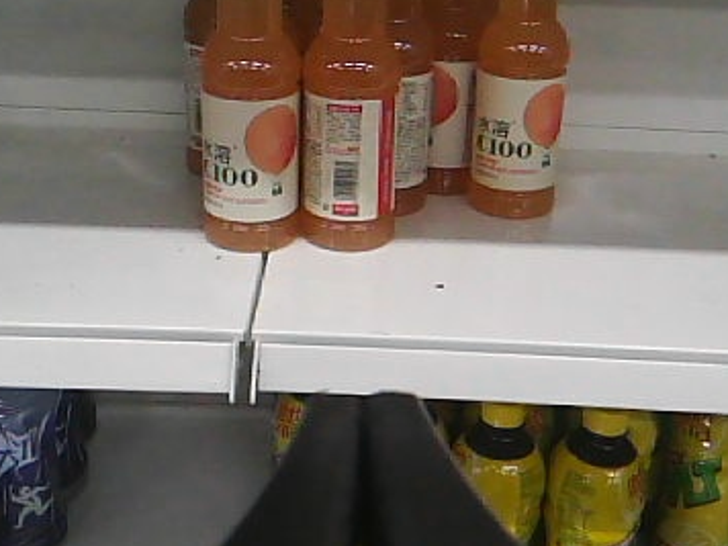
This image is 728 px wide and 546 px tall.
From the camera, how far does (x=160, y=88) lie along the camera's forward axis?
0.856 metres

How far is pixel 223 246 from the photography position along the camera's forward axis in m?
0.668

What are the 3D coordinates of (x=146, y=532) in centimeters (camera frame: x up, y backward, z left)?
(-21.6, -86.0, 18.2)

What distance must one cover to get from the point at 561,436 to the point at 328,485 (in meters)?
0.649

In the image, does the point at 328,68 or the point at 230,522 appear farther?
the point at 230,522

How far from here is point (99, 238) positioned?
67.4 centimetres

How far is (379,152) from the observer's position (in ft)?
2.125

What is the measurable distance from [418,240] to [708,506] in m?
0.316

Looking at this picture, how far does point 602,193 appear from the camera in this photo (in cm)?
78.5

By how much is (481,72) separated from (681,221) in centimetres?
18.5

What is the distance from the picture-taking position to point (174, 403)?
3.307 ft

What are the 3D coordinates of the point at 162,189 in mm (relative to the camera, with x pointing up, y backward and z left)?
(62, -752, 151)

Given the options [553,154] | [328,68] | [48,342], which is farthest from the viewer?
[553,154]

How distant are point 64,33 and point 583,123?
0.446 metres

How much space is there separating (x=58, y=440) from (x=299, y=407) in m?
0.216

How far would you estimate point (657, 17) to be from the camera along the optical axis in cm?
82.8

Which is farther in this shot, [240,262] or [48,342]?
[240,262]

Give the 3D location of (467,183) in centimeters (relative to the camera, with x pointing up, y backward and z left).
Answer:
(6.8, -76.5, -7.8)

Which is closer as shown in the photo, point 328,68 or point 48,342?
point 48,342

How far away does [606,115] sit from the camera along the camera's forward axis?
0.865 meters

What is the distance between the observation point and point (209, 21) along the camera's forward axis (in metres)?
0.716

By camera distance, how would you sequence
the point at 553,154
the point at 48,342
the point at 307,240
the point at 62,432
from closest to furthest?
the point at 48,342 → the point at 307,240 → the point at 553,154 → the point at 62,432

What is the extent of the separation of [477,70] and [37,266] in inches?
12.84
